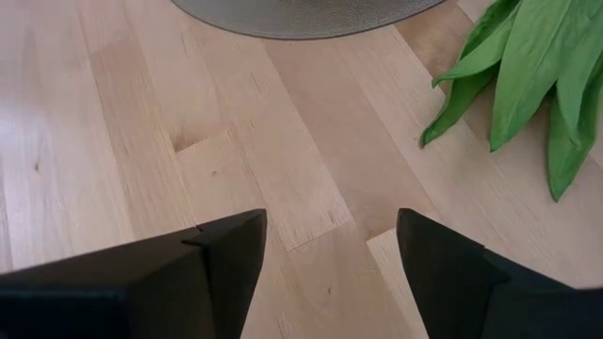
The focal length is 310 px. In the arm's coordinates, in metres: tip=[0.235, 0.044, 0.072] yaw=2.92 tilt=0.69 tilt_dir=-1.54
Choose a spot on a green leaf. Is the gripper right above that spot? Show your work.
Green leaf: pixel (568, 153)
Spot straight below the gripper: (345, 240)
Offset right in the picture ≈ 0.128 m
Offset up in the picture ≈ 0.046 m
Picture right, in the arm's axes = (cos(yaw), sin(yaw)) = (cos(2.92), sin(2.92)) = (-0.976, 0.220)
Picture up, in the arm's axes = (-sin(yaw), cos(yaw)) = (-0.220, -0.976)
Move = offset right × picture right + offset up × picture up = 0.128 × (-0.976, 0.220) + 0.046 × (-0.220, -0.976) = (-0.135, -0.017) m
New position = tip + move = (0.235, 0.044) + (-0.135, -0.017) = (0.100, 0.027) m
Distance to move = √((-0.135)² + (-0.017)²) = 0.136 m
Lined up (within 0.02 m)? 0.136 ≥ 0.02, so no
